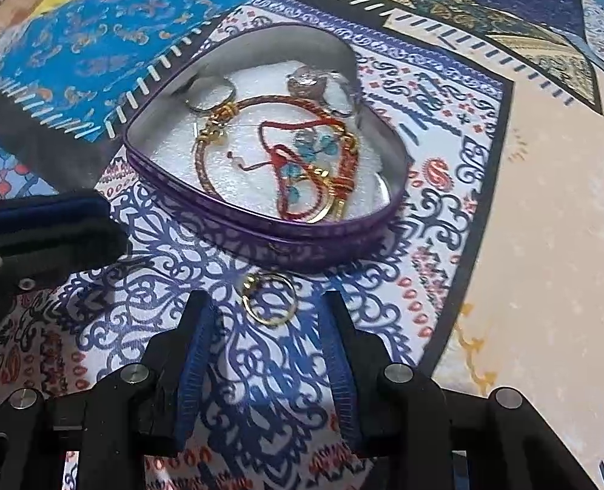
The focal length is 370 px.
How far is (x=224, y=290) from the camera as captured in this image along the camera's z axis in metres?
0.13

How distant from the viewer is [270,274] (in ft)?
0.44

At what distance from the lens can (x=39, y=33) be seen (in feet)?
0.71

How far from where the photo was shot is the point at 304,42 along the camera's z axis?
0.473ft

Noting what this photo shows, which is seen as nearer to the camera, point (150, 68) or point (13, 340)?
point (13, 340)

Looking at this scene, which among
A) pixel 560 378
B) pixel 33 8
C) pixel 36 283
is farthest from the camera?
pixel 33 8

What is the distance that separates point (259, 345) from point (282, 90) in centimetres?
9.7

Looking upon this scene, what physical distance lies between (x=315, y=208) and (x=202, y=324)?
52 millimetres

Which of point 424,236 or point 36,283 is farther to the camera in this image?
point 424,236

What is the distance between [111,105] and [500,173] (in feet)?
0.66

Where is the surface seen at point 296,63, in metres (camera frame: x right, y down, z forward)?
(-0.001, -0.076, 0.145)

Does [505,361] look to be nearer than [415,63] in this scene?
Yes

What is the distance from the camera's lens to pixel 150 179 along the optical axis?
129mm

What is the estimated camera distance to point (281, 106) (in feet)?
0.45

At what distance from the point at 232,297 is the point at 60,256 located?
0.06 metres

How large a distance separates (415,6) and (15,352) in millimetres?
293

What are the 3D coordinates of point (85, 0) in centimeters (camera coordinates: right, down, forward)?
(-17.8, -20.4, 22.6)

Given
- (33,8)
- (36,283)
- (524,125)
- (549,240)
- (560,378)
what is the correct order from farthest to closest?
(33,8), (524,125), (549,240), (560,378), (36,283)

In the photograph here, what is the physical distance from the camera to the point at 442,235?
0.470 ft

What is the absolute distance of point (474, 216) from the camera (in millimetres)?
147

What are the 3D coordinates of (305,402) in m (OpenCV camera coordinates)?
(0.002, 0.050, 0.111)

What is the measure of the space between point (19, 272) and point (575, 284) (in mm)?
209

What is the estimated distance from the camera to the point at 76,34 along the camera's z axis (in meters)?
0.20
